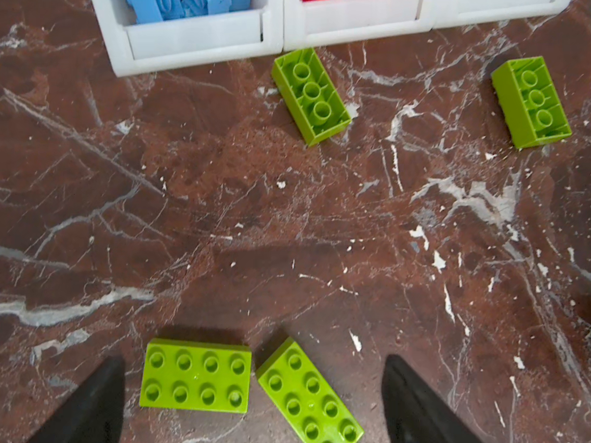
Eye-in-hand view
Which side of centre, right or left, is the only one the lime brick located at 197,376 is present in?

left

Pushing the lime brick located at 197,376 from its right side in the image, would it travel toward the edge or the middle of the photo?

the edge

